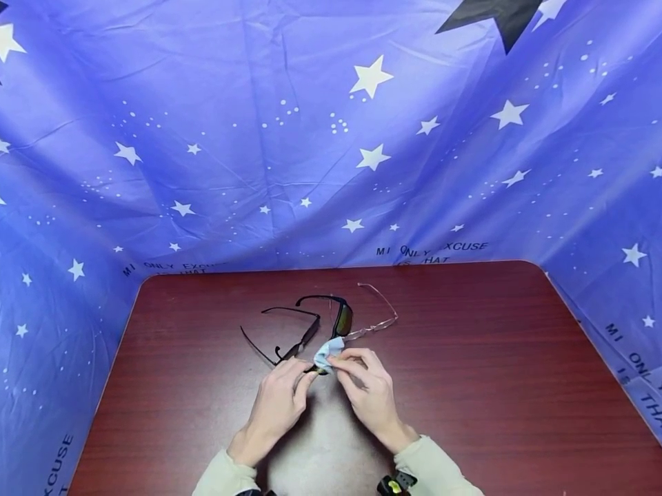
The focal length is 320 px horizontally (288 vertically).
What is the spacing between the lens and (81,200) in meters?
0.519

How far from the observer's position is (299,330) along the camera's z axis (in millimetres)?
723

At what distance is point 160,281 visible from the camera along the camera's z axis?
2.617 feet

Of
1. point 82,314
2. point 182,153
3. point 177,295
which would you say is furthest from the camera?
point 177,295

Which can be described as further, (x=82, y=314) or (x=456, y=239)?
(x=456, y=239)

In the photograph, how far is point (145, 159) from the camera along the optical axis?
0.482m

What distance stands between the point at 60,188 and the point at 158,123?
238mm

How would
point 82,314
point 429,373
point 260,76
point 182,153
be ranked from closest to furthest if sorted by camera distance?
point 260,76 < point 182,153 < point 82,314 < point 429,373

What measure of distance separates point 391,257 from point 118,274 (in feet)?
2.139

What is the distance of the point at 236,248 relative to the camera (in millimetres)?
703

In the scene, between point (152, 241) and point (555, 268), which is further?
point (555, 268)

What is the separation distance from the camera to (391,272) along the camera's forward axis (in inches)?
33.77

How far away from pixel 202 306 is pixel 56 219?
1.150ft

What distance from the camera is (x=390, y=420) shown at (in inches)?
18.43

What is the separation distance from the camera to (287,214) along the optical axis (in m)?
0.605

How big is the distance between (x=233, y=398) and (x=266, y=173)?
47.8 centimetres

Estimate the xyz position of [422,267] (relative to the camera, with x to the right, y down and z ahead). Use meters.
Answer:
(0.233, 0.057, 0.882)

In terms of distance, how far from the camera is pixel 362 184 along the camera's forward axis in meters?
0.563

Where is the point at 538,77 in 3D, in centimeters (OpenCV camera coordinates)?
(29.0, -26.9, 50.4)

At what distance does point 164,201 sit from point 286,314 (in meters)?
0.379

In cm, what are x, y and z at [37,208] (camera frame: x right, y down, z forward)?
(-48.3, -7.3, 47.7)

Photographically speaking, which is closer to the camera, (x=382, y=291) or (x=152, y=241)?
(x=152, y=241)

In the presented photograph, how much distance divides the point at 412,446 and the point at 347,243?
435 mm
